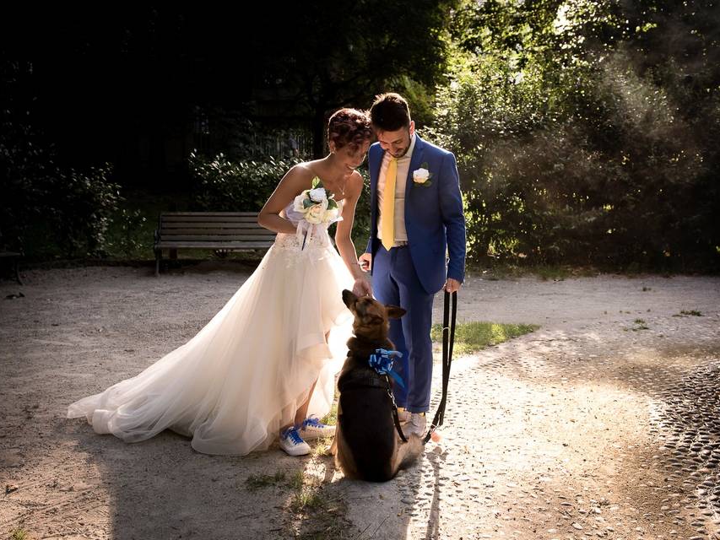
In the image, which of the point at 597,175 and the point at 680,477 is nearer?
the point at 680,477

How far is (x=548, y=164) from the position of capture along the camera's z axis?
12.0 m

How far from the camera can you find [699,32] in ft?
43.4

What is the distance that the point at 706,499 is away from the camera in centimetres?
392

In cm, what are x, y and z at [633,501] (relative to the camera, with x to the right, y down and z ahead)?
(155, 131, 388)

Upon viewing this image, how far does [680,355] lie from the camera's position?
684cm

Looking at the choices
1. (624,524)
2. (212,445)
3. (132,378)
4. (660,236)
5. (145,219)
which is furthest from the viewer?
(145,219)

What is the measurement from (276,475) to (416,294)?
145 cm

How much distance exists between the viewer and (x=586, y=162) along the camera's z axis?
1168 cm

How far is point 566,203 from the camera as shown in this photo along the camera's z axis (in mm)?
12148

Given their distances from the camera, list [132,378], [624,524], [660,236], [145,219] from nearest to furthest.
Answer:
1. [624,524]
2. [132,378]
3. [660,236]
4. [145,219]

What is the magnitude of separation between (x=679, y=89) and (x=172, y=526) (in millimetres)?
11175

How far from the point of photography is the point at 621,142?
11.8 metres

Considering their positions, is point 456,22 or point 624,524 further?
point 456,22

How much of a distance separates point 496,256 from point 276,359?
27.8 feet

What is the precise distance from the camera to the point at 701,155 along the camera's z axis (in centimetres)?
1154

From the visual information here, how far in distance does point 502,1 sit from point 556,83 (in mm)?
9237

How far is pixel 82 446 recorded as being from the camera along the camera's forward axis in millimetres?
4595

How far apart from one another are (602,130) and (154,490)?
33.8ft

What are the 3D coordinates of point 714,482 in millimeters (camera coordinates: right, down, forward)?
(2146, 1285, 4135)

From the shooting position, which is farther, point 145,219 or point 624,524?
point 145,219

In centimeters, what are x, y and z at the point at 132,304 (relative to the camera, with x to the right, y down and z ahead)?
(-305, 46, 926)

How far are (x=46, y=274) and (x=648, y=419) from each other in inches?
377
